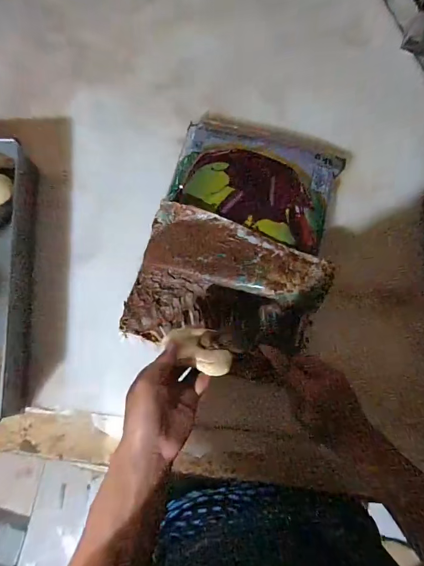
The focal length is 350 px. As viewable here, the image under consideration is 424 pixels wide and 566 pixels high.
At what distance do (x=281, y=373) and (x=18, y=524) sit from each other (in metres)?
1.399

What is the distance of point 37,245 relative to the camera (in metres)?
0.560

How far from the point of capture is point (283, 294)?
47.4cm

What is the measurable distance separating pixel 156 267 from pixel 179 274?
0.121 ft

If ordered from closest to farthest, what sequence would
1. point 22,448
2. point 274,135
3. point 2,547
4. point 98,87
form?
point 22,448 < point 274,135 < point 98,87 < point 2,547

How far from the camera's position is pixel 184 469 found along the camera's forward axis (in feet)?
1.549

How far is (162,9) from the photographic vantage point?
637 mm

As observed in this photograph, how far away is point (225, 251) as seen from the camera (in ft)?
1.636

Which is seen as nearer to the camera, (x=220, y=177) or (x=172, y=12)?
(x=220, y=177)

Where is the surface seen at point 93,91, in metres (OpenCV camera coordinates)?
(-0.211, -0.342, 0.635)

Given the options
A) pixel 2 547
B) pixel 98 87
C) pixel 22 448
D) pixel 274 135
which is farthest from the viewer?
pixel 2 547

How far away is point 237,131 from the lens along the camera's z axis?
0.569 meters

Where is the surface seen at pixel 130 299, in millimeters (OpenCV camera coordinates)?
(-121, 24, 524)

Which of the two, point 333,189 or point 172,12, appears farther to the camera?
point 172,12

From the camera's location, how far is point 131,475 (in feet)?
1.125

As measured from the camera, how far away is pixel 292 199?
51.9 cm

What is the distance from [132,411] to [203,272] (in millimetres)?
218

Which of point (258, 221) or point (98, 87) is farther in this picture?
point (98, 87)

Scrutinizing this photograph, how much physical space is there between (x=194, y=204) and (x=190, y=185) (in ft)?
0.100

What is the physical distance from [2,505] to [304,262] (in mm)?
1493

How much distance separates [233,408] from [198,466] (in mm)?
89

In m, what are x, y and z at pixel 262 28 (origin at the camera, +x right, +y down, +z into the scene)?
(0.097, -0.482, 0.668)

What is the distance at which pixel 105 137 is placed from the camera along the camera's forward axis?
60.9cm
